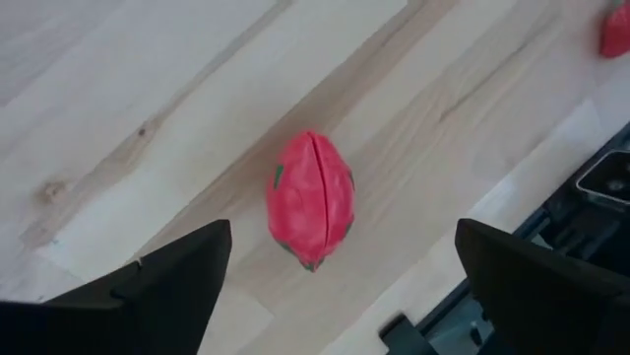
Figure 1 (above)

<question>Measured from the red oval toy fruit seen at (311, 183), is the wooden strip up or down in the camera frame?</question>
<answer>up</answer>
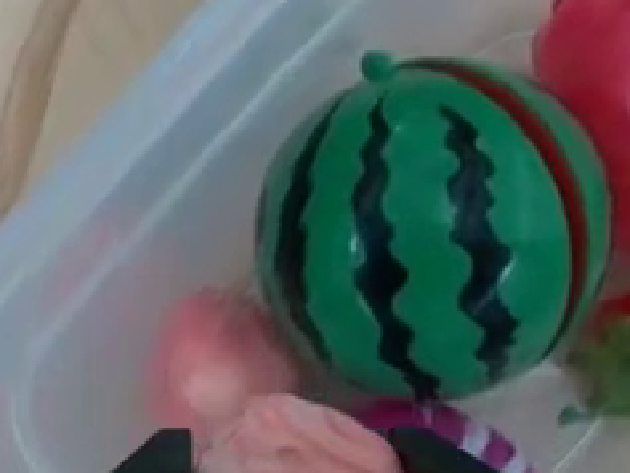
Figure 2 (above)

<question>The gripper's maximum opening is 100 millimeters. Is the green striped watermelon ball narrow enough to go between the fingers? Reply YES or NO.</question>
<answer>YES</answer>
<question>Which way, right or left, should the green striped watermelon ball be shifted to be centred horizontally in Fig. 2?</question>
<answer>left</answer>
